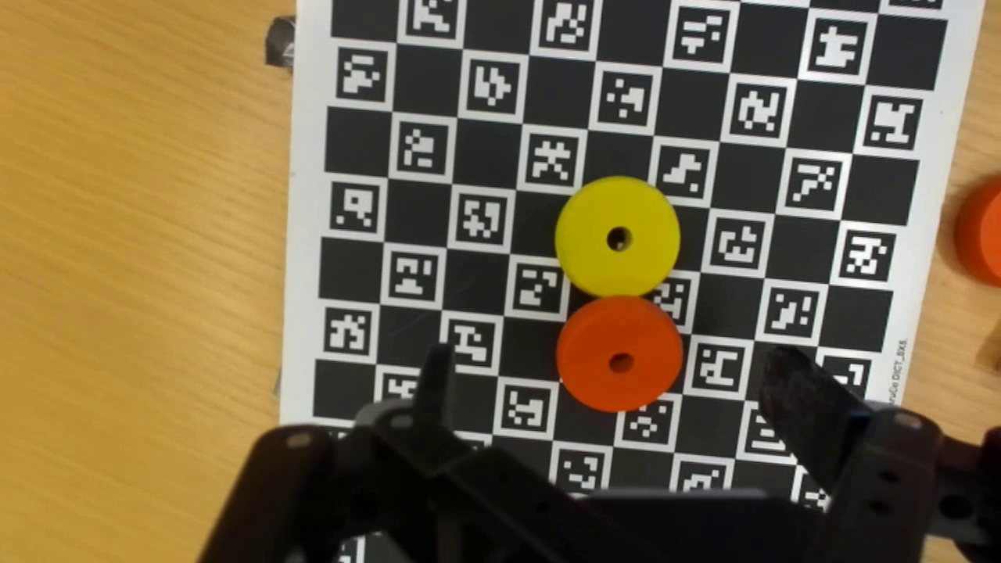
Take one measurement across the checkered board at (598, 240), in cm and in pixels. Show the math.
True span: about 19.8 cm
Edges: (289, 227), (931, 254)
Apparent span = sqrt((931 - 289)^2 + (254 - 227)^2) = 643 px
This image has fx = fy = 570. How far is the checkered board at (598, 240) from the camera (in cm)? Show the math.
Distance = focal length * true span / apparent span = 570 * 19.8 / 643 = 17.6 cm
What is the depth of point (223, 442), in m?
0.22
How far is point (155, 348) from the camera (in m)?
0.21
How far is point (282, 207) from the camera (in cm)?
20.2
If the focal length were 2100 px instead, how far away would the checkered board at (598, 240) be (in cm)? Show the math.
Distance = focal length * true span / apparent span = 2100 * 19.8 / 643 = 64.7 cm
